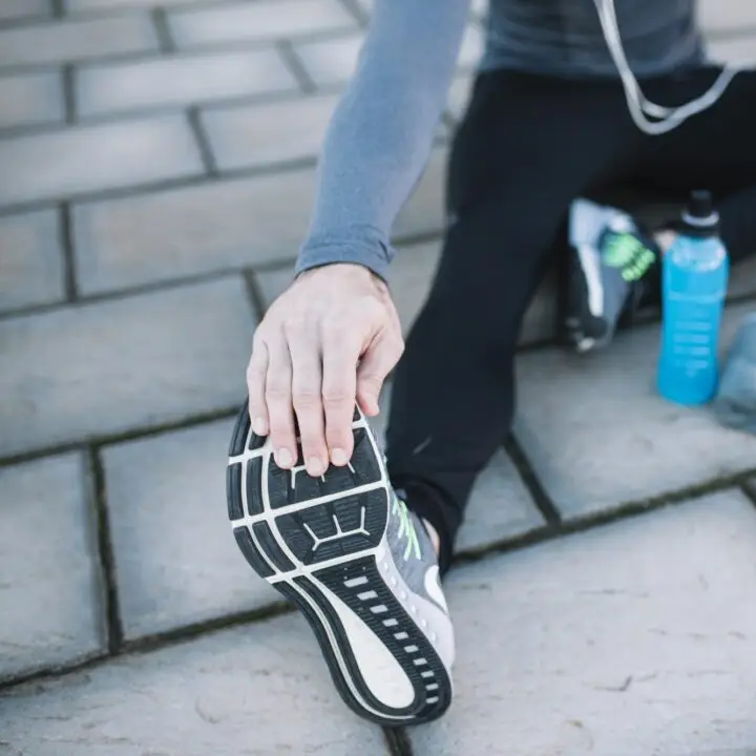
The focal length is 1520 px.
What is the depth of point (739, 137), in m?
1.822
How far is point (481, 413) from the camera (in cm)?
147.2
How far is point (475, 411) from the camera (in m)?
1.469
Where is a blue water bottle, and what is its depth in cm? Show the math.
Location: (692, 305)
Opposite edges: (685, 402), (700, 191)
Size in the image = sqrt((700 - 685)^2 + (402 - 191)^2) = 212 px
Physical size: about 22.1 cm
Distance from the camera = focal length * physical size / size in the image = 1520 * 22.1 / 212 = 158.5 cm
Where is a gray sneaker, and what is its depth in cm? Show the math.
Location: (349, 572)
Opposite edges: (244, 407), (439, 715)
Size in the image = sqrt((439 - 244)^2 + (715 - 407)^2) = 365 px
Physical size: about 29.8 cm
Distance from the camera = focal length * physical size / size in the image = 1520 * 29.8 / 365 = 124.1 cm
